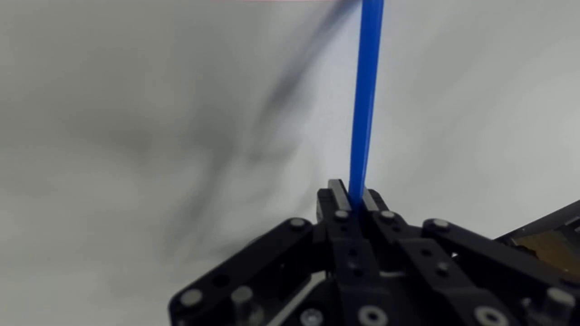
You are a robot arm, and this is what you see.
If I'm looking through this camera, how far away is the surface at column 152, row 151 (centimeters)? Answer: 15cm, roughly.
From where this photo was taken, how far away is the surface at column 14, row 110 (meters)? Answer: Maybe 0.11m.
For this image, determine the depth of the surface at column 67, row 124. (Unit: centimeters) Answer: Roughly 12cm from the viewpoint.
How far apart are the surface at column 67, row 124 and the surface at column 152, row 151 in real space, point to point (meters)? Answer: Just about 0.04m.
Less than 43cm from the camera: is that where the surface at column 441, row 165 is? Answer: Yes
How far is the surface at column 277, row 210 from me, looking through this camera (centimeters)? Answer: 23cm, roughly.
